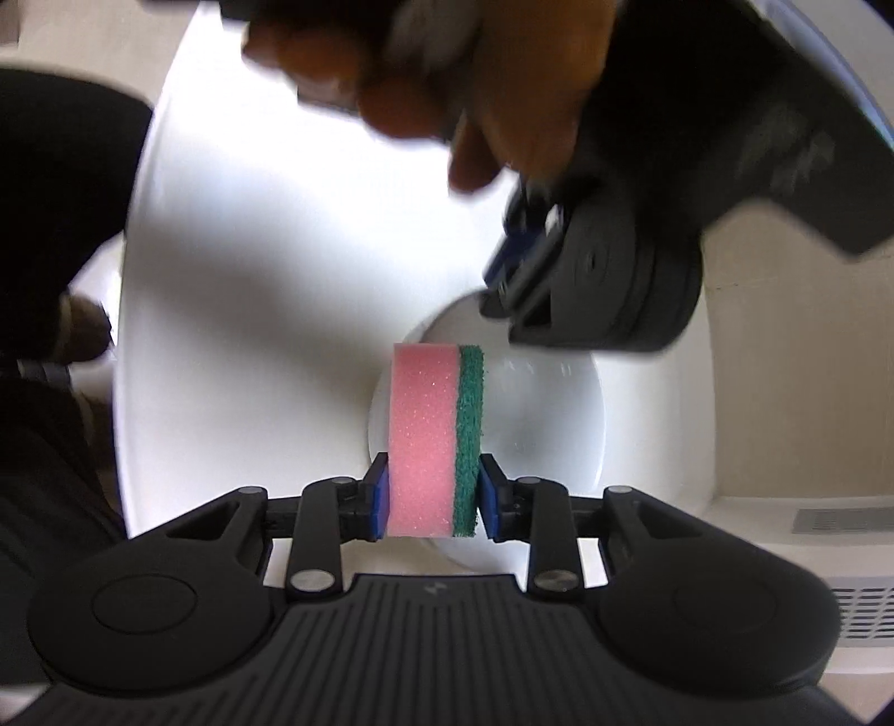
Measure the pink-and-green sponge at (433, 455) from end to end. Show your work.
Real span ≈ 6.0 cm
Edges: (431, 537), (438, 344)
Apparent span = √((438 − 431)² + (537 − 344)²) = 193 px
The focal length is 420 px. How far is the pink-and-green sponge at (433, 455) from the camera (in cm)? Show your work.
Distance = focal length × real span ÷ apparent span = 420 × 6.0 ÷ 193 = 13.1 cm
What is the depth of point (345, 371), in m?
0.181
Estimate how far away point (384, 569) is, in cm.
17.8
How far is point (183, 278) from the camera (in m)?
0.144
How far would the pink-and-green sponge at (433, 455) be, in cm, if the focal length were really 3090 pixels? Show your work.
Distance = focal length × real span ÷ apparent span = 3090 × 6.0 ÷ 193 = 96.1 cm
